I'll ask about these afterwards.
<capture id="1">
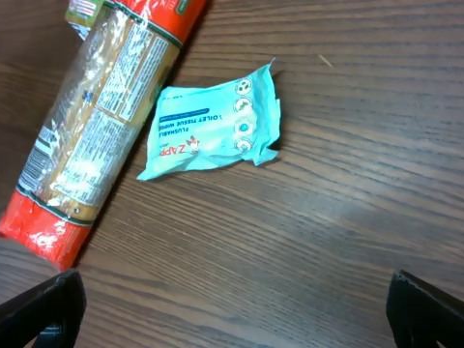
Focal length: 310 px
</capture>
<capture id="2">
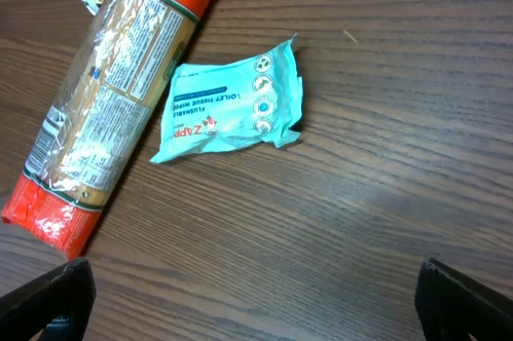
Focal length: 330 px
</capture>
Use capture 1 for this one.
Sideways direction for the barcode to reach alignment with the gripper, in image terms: right.
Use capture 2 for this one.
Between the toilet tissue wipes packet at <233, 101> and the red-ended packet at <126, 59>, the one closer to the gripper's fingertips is the toilet tissue wipes packet.
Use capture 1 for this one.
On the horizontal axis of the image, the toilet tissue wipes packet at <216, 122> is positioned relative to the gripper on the left.
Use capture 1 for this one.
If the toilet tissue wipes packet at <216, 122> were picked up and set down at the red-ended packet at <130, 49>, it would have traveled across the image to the left.
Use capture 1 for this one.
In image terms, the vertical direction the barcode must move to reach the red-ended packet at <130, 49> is up.
